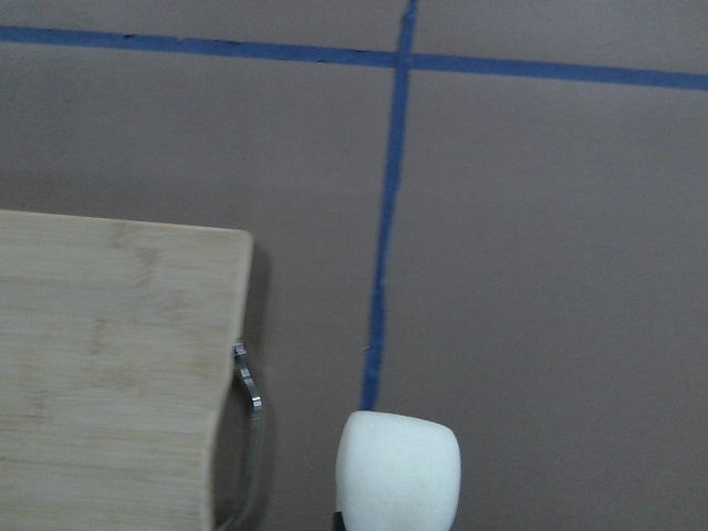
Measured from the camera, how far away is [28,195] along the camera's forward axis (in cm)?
29.8

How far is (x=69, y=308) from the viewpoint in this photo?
277 mm

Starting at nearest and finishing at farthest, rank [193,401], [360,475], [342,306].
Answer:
[360,475] < [193,401] < [342,306]

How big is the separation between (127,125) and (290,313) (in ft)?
0.48

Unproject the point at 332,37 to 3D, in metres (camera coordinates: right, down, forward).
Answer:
(-0.013, -0.139, 0.308)

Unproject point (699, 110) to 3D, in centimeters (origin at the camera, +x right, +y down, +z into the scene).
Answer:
(20.7, -9.5, 30.6)

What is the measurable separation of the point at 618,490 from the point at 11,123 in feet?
1.34

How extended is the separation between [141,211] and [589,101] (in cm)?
27.2

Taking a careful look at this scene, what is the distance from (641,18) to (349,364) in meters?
0.27

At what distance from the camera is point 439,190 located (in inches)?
11.85

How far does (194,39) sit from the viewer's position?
308 mm

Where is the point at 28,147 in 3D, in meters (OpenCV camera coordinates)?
(-0.192, -0.071, 0.301)

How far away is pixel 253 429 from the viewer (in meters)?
0.28

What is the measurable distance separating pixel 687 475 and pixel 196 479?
10.70 inches

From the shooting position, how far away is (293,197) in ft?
0.98

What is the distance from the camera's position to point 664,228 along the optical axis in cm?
30.0

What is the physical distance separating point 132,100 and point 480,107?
0.21 m

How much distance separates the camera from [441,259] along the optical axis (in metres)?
0.30

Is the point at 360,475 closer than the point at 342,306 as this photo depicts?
Yes

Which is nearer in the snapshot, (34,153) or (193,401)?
(193,401)

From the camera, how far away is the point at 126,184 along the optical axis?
0.982 ft

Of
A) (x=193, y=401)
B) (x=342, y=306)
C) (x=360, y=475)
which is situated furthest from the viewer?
(x=342, y=306)
